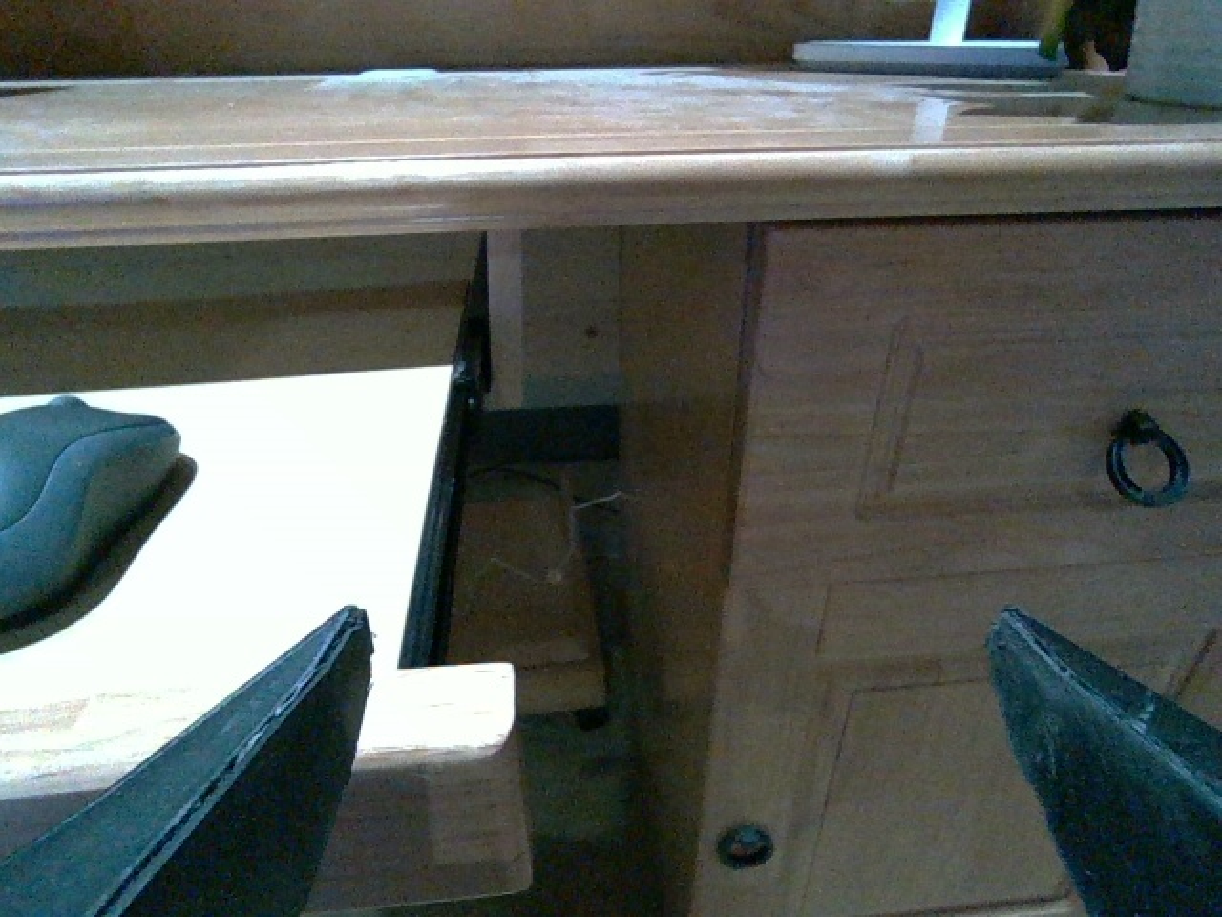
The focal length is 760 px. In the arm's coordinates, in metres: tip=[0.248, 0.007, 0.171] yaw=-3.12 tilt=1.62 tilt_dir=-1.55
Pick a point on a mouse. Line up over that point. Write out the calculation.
Mouse: pixel (67, 497)
Spot straight below the gripper: below the image
Gap right in the image ≈ -0.149 m
Gap up in the image ≈ 0.090 m
Image right, in the arm's axes = (cos(yaw), sin(yaw)) = (cos(-3.12), sin(-3.12)) = (-1.000, -0.022)
Image up, in the arm's axes = (-sin(yaw), cos(yaw)) = (0.022, -1.000)
Move = gap right · image right + gap up · image up = -0.149 · (-1.000, -0.022) + 0.090 · (0.022, -1.000) = (0.151, -0.087) m
Goal = tip + move = (0.248, 0.007) + (0.151, -0.087) = (0.399, -0.080) m
Length of the move = √(0.151² + (-0.087)²) = 0.174 m
Lined up before the move (within 0.02 m)? 0.174 ≥ 0.02, so no
